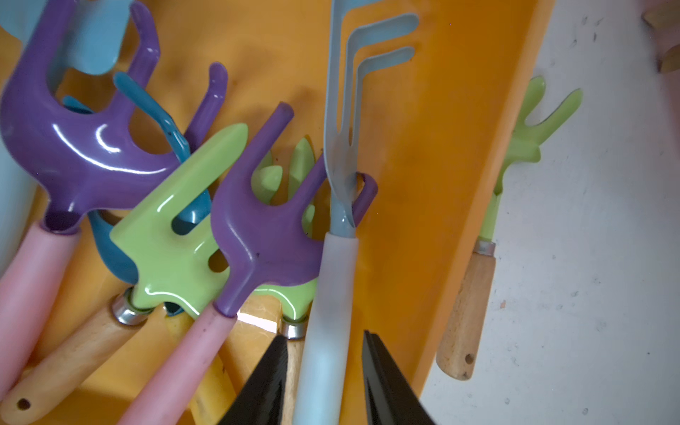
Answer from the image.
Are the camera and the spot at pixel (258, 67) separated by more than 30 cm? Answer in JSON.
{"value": false}

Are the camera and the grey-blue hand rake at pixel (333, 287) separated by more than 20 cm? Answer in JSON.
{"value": false}

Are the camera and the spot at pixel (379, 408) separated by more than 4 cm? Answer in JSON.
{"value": true}

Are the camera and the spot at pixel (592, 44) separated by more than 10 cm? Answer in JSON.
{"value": true}

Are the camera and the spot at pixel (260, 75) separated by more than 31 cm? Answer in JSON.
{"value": false}

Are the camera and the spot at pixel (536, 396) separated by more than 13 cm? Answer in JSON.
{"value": true}

